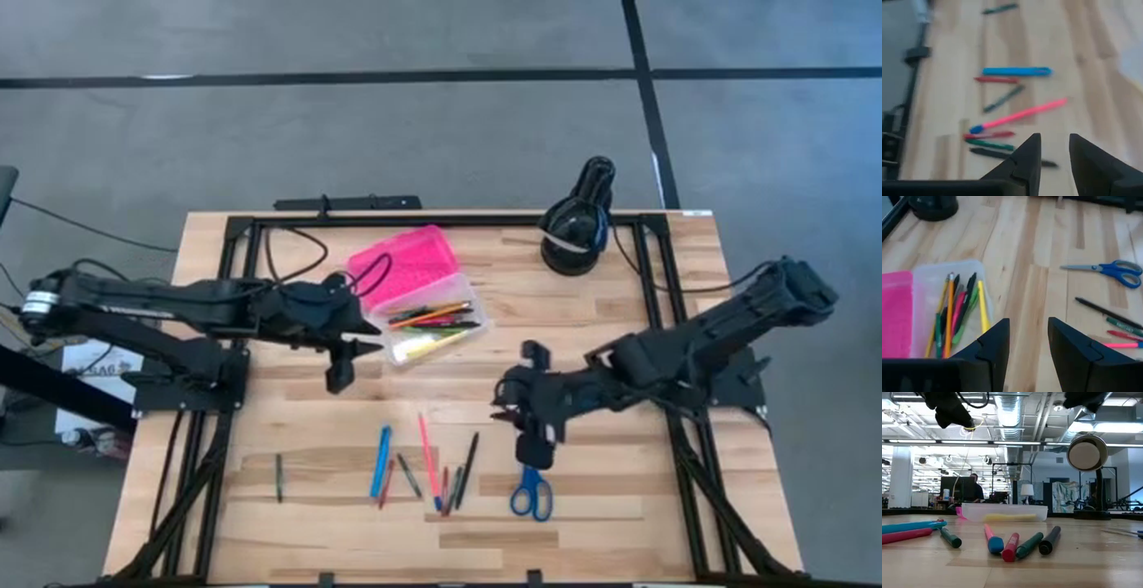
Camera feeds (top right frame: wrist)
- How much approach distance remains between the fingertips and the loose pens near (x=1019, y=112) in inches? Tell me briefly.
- Around 8.4 inches forward.
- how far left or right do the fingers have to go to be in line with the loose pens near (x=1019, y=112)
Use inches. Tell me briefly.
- Should be 1.6 inches to the left.
